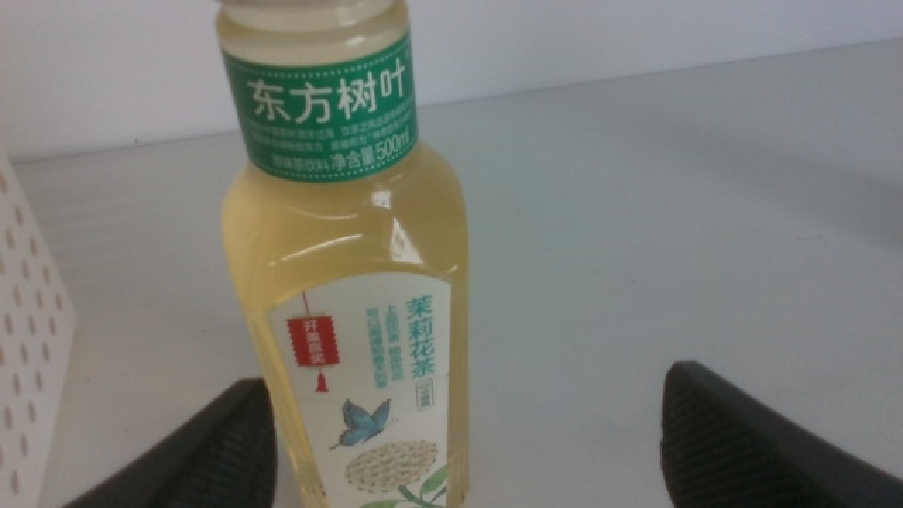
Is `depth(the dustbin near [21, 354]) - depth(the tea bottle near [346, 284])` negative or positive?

Positive

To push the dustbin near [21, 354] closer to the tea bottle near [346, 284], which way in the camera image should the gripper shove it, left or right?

Right

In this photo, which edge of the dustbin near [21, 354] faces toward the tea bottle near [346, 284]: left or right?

Right

